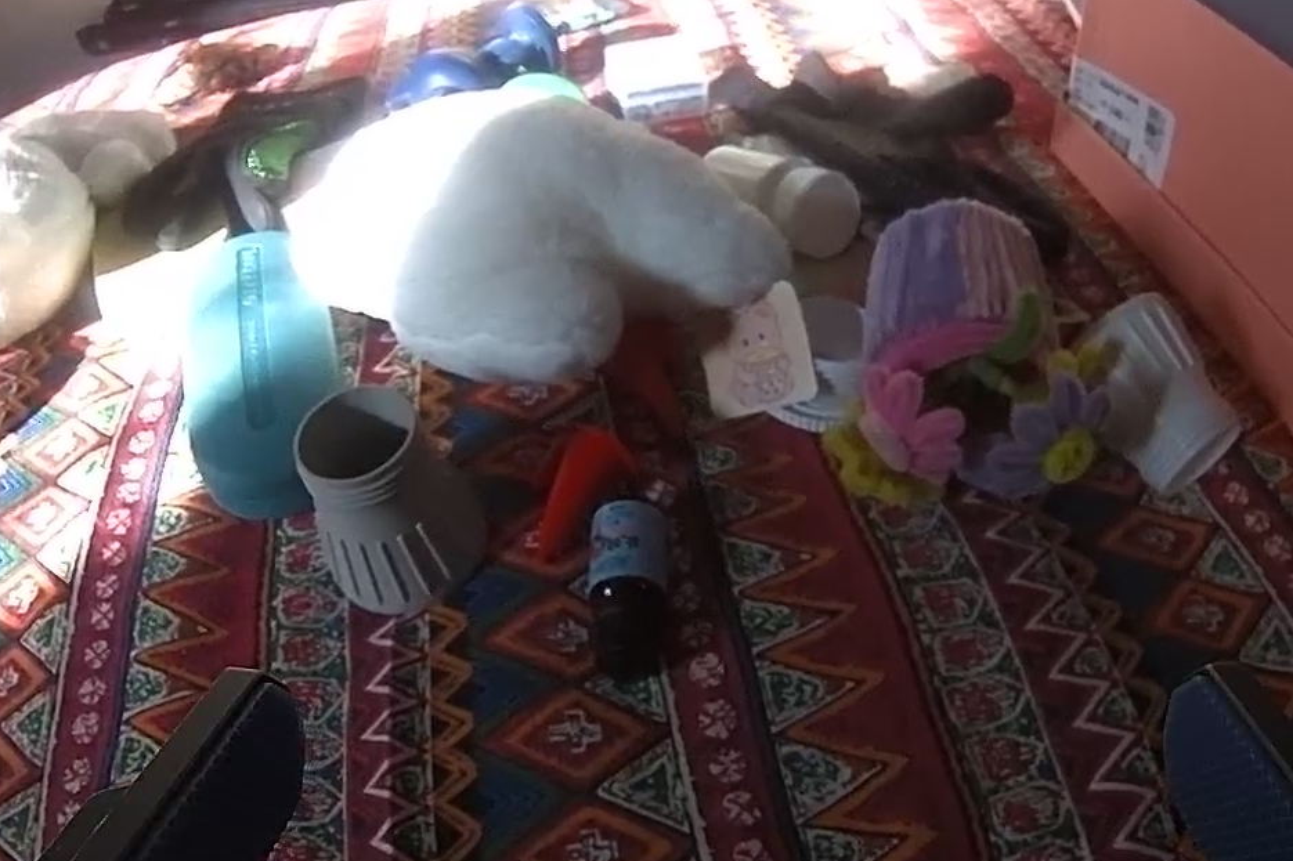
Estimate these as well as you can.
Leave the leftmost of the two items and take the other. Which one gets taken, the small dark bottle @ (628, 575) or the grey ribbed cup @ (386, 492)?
The small dark bottle
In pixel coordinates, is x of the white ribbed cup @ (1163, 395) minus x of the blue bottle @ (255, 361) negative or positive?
Positive
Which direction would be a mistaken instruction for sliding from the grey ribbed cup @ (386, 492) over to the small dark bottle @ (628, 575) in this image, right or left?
Left
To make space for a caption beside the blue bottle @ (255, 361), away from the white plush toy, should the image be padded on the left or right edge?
Left
